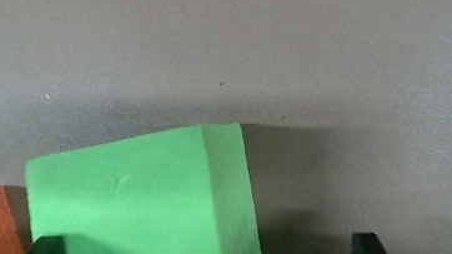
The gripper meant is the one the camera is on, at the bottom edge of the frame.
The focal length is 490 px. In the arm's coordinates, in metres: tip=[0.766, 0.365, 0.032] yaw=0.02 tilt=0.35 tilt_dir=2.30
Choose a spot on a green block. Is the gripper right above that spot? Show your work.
Green block: at (146, 239)
Spot straight below the gripper: (211, 242)
Gap right in the picture ≈ -0.011 m
Gap up in the picture ≈ 0.006 m
Picture right, in the arm's axes = (cos(yaw), sin(yaw)) = (cos(0.02), sin(0.02)) = (1.000, 0.020)
Picture up, in the arm's axes = (-sin(yaw), cos(yaw)) = (-0.020, 1.000)
Move = gap right · picture right + gap up · picture up = -0.011 · (1.000, 0.020) + 0.006 · (-0.020, 1.000) = (-0.011, 0.006) m
Goal = tip + move = (0.766, 0.365) + (-0.011, 0.006) = (0.755, 0.371) m
Length of the move = √((-0.011)² + 0.006²) = 0.013 m
Lined up (within 0.02 m)? 0.013 < 0.02, so yes
